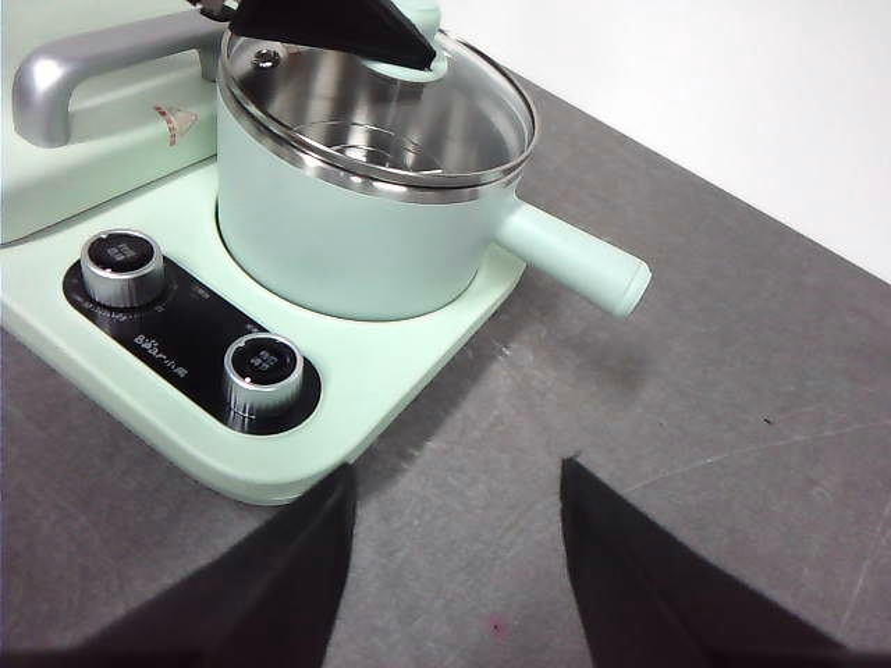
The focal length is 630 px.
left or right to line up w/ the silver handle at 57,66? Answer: left
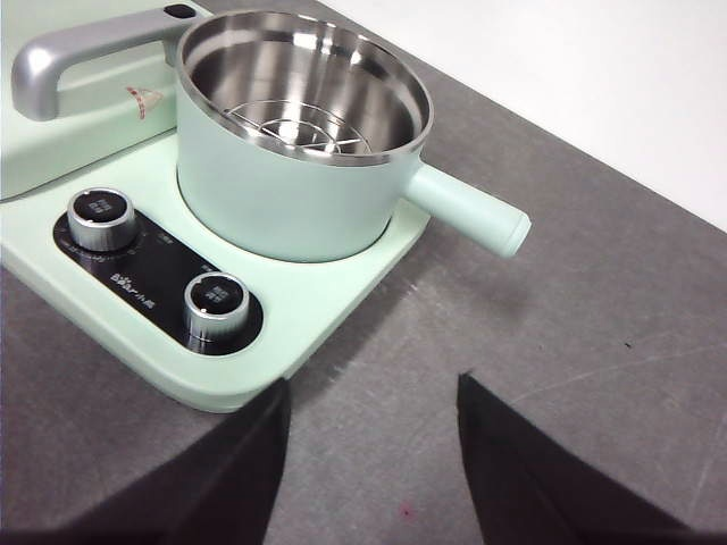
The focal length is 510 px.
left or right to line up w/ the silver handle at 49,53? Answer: left
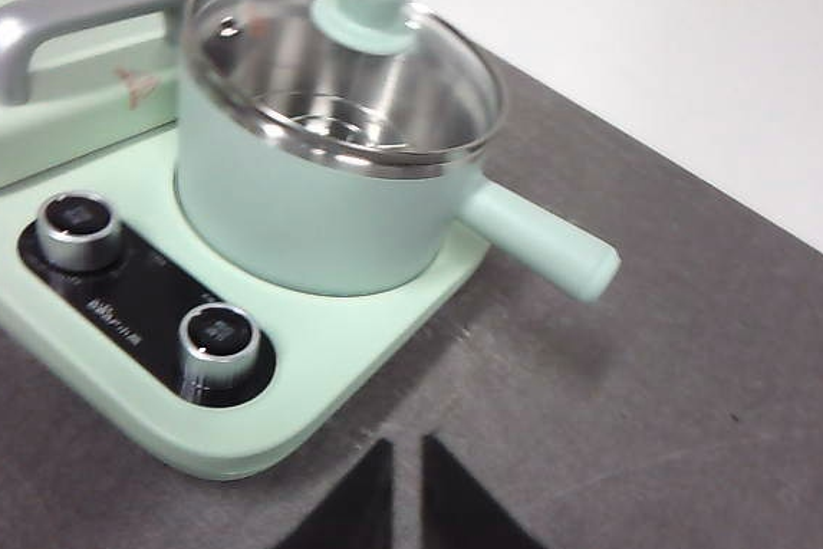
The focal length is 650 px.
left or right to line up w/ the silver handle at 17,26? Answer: left
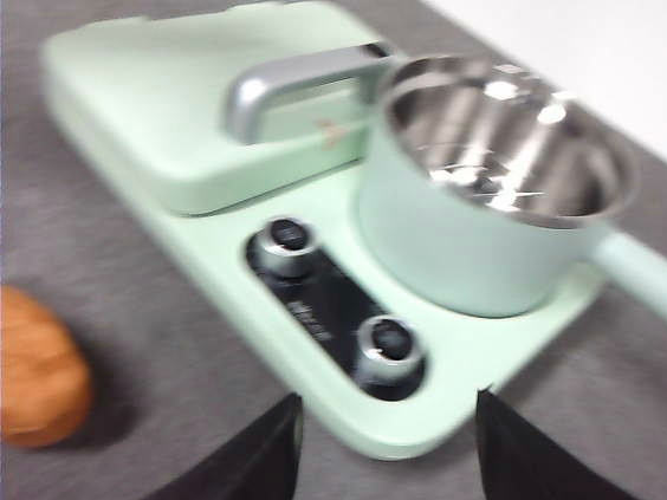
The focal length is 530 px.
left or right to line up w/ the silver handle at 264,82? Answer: left
